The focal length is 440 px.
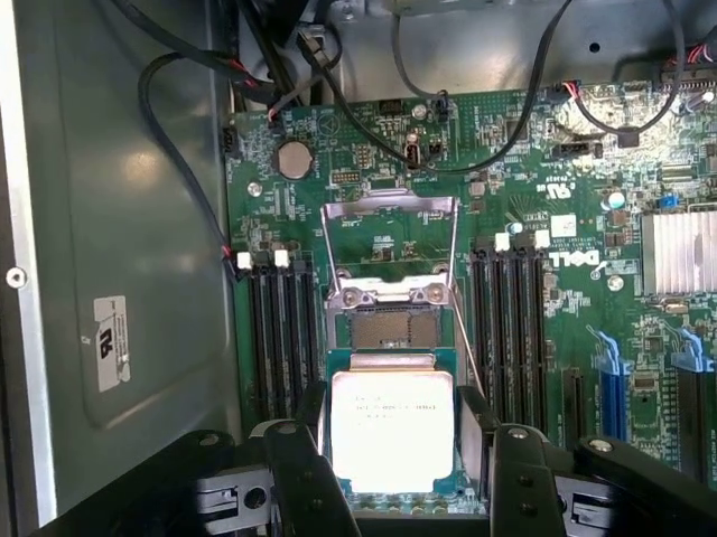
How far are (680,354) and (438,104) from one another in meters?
0.186

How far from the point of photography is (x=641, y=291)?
23.8cm

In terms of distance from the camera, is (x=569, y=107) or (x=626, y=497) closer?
(x=626, y=497)

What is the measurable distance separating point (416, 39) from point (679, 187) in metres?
0.167

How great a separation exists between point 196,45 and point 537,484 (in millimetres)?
246

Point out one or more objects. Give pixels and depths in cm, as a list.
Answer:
- board (528,168): 24.0 cm
- cpu (392,425): 13.6 cm
- socket (388,328): 24.4 cm

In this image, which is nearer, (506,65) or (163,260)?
(163,260)

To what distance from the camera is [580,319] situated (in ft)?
0.794

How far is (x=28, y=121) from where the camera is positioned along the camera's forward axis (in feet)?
0.341

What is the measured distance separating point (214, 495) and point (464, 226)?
0.191 m

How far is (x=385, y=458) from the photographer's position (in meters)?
0.136

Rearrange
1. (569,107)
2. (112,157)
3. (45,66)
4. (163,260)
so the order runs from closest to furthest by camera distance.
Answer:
1. (45,66)
2. (112,157)
3. (163,260)
4. (569,107)

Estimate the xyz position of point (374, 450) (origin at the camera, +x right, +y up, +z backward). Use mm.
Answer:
(5, -55, -136)

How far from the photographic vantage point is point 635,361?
0.240 m

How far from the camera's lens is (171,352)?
0.616 ft

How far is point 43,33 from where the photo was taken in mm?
116

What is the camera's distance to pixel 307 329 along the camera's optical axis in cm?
24.9

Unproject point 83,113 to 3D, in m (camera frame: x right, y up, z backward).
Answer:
(-0.086, 0.050, -0.136)
